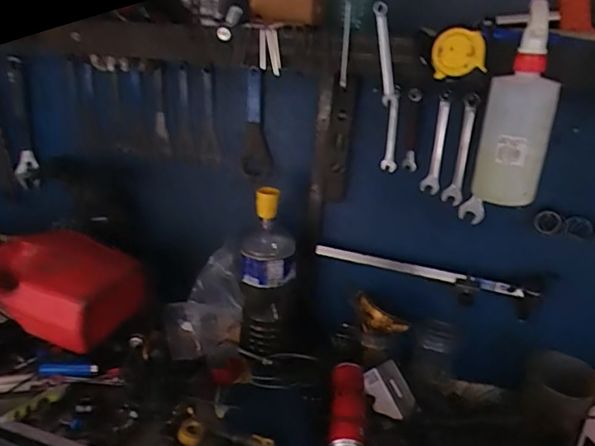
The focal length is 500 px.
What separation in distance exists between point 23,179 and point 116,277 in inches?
15.83

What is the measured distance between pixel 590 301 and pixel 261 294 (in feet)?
1.824

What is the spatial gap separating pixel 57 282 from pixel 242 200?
1.259 ft

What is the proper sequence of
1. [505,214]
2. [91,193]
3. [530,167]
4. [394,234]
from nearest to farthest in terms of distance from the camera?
[530,167] < [505,214] < [394,234] < [91,193]

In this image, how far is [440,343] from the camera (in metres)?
0.894

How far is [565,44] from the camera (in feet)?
2.158

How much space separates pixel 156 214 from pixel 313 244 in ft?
1.222

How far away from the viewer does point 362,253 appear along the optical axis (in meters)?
0.924

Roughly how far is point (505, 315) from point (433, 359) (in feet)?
0.492

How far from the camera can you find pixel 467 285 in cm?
84.8

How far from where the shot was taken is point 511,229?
816 millimetres

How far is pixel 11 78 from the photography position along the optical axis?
1.066 meters

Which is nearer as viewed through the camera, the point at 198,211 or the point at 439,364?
the point at 439,364

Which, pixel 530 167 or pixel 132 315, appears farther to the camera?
pixel 132 315

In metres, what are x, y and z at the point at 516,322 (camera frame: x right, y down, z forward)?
(0.382, 0.173, 0.863)

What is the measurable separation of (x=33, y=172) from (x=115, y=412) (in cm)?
58.1

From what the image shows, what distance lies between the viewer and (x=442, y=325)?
90.7 centimetres

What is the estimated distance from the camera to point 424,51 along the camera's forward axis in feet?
1.986

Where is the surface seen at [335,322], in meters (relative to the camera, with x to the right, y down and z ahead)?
(0.073, 0.190, 0.944)

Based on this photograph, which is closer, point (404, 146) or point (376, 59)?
point (376, 59)

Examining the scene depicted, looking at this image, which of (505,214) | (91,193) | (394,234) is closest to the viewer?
(505,214)

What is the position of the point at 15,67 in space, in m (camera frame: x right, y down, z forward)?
(-0.577, -0.318, 1.012)

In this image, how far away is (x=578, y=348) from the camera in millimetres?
849
